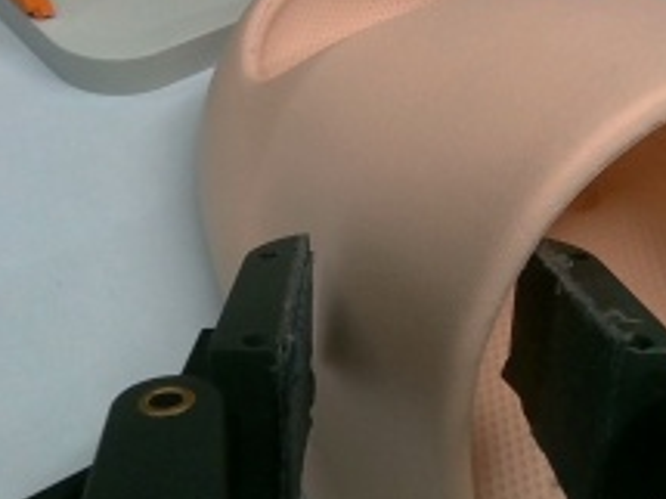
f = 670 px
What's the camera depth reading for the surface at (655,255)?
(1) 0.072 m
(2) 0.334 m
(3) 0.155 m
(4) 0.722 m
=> 3
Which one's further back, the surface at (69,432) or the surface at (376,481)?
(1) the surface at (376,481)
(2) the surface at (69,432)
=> 2
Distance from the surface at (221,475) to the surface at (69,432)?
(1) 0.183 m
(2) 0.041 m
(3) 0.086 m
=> 3
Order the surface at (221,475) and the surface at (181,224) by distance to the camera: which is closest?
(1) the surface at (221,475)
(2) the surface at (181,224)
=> 1
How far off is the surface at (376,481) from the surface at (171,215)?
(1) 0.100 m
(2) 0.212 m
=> 1
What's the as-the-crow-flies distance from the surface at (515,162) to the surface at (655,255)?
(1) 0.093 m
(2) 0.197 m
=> 1
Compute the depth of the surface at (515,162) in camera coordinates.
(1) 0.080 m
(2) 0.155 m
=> 1
